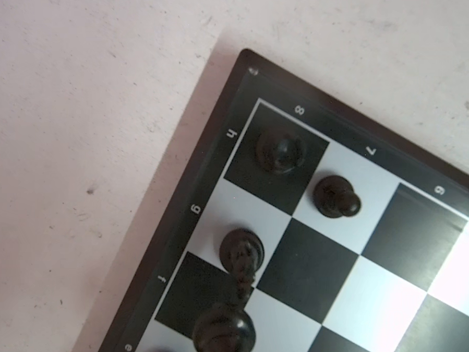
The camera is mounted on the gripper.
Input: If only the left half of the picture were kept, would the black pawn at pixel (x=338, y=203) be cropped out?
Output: Yes.
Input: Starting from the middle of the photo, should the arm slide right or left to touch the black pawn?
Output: Right.
